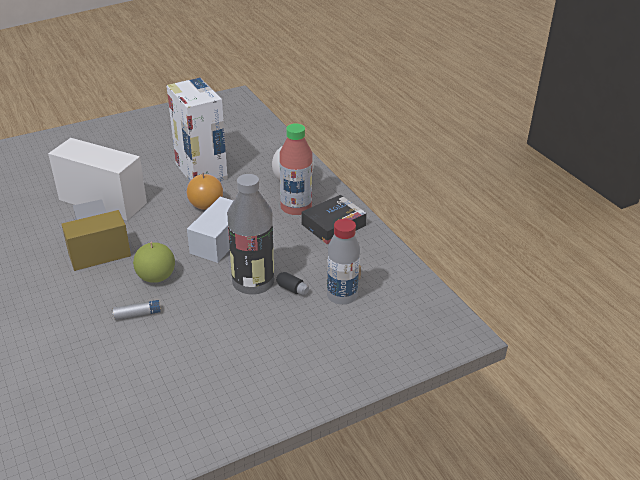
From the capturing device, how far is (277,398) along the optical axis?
987 mm

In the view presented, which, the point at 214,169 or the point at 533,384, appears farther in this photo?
the point at 533,384

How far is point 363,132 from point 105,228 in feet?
6.553

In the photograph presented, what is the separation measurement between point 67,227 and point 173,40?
2.763 m

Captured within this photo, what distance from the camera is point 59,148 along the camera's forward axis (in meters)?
1.285

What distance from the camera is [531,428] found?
1.906m

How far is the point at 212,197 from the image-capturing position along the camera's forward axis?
128.3 centimetres

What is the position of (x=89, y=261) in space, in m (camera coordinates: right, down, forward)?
(-0.354, 0.033, 1.183)

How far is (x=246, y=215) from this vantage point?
1.065 m

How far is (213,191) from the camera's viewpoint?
1.282 m

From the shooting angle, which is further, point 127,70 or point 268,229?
point 127,70

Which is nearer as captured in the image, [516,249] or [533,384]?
[533,384]

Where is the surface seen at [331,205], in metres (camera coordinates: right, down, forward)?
(0.019, -0.057, 1.280)

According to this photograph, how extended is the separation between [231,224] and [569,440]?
1198 mm

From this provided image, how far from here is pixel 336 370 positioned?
1027 mm

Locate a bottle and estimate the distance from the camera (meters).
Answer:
(250, 238), 1.080 meters

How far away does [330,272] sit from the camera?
1.105 metres

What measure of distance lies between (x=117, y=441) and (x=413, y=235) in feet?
5.598
